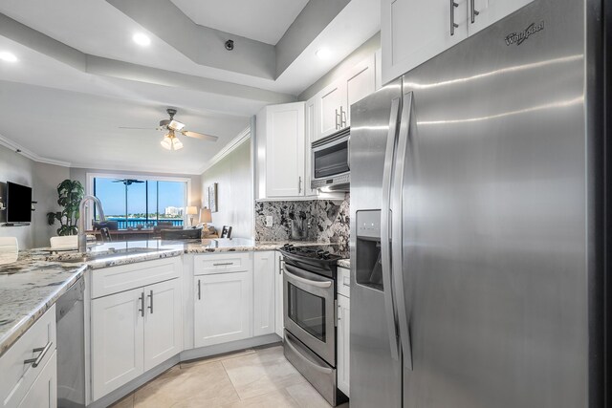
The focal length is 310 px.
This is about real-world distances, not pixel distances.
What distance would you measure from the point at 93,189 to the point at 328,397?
9.53m

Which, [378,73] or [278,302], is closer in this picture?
[378,73]

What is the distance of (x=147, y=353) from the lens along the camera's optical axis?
85.6 inches

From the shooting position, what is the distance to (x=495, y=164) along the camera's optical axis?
2.95 feet

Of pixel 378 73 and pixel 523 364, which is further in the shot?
pixel 378 73

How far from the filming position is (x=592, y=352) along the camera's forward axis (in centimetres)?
71

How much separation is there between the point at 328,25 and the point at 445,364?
2.07 metres

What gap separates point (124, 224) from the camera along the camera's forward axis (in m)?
10.6

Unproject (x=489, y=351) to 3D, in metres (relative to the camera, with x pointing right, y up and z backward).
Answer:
(0.54, -0.43, -0.92)

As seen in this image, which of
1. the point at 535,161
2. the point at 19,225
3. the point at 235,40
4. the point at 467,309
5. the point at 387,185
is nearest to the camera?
the point at 535,161

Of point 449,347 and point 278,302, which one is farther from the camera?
point 278,302

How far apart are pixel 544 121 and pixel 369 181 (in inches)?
29.3

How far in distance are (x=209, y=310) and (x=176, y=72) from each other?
2.08 metres

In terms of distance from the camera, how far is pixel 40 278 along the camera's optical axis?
4.49ft

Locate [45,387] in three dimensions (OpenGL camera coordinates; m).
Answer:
(-0.86, -0.61, -1.04)

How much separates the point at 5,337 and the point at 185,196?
10021 millimetres

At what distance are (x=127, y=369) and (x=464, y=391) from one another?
2.02 meters

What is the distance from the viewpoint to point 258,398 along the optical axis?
2053 mm

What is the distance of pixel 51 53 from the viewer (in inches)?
87.5

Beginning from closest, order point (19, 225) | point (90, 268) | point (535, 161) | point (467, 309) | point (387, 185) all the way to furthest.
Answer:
1. point (535, 161)
2. point (467, 309)
3. point (387, 185)
4. point (90, 268)
5. point (19, 225)

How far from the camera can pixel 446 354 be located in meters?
1.06

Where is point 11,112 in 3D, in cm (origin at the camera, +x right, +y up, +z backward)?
(-392, 122, -418)

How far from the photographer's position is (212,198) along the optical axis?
805 cm
